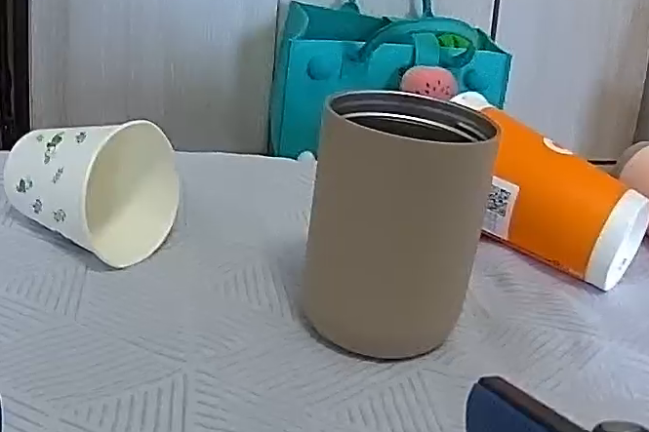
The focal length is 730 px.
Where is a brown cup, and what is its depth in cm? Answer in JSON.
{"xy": [403, 176], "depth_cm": 26.8}
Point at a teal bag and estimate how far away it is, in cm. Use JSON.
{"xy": [333, 49], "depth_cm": 82.7}
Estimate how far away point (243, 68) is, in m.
1.017
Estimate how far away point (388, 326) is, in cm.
29.7
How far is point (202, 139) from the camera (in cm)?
104.9
